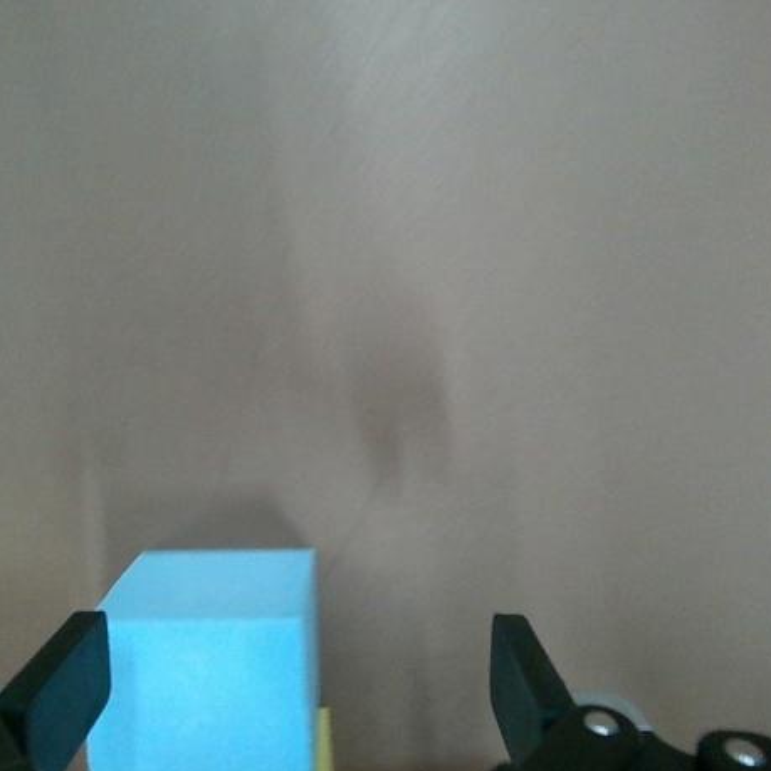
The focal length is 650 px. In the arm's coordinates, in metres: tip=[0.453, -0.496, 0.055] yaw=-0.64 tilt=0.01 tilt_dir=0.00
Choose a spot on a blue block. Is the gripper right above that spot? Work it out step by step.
Blue block: pixel (210, 713)
Going straight down, the gripper lands at: (300, 656)
Error right in the picture: about -0.022 m
Error up in the picture: about -0.012 m
Picture right, in the arm's axes = (cos(yaw), sin(yaw)) = (cos(-0.64), sin(-0.64)) = (0.802, -0.597)
Picture up, in the arm's axes = (-sin(yaw), cos(yaw)) = (0.597, 0.802)
Move = error right * picture right + error up * picture up = -0.022 * (0.802, -0.597) + (-0.012) * (0.597, 0.802) = (-0.025, 0.004) m
Goal = tip + move = (0.453, -0.496) + (-0.025, 0.004) = (0.428, -0.492) m
Length of the move = sqrt((-0.025)^2 + 0.004^2) = 0.025 m
Lined up (within 0.02 m)? 0.025 >= 0.02, so no
